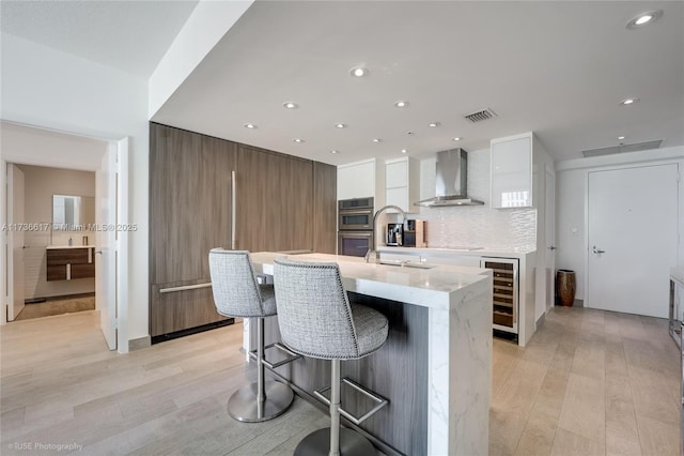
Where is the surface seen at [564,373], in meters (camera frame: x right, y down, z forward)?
(1.89, 1.23, 2.45)

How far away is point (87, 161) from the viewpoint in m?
3.97

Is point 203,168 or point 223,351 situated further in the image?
point 203,168

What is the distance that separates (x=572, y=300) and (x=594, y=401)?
3104 millimetres

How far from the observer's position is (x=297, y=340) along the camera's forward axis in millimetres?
1329

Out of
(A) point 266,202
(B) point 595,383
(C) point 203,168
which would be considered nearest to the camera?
(B) point 595,383

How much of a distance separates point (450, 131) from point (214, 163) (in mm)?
2776

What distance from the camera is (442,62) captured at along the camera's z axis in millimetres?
1891

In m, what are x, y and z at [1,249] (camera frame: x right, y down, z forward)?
(-4.07, 0.26, 3.45)

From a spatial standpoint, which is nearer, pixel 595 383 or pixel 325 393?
pixel 325 393

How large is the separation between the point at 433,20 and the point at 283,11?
770 millimetres

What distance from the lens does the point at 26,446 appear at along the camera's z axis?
1609mm

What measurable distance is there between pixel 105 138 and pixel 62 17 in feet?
3.27

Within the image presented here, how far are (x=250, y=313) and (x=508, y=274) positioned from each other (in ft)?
9.04

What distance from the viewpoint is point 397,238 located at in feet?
15.3

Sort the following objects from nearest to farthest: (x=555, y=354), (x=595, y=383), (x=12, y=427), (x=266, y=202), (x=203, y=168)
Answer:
1. (x=12, y=427)
2. (x=595, y=383)
3. (x=555, y=354)
4. (x=203, y=168)
5. (x=266, y=202)

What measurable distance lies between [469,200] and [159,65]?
3762 millimetres

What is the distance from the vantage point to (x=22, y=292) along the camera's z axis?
4141mm

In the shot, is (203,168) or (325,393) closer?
(325,393)

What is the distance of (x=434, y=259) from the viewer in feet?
12.1

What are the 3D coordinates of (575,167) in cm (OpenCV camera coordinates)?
(366, -95, 453)

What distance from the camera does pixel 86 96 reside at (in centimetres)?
263

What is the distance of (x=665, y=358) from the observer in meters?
2.71
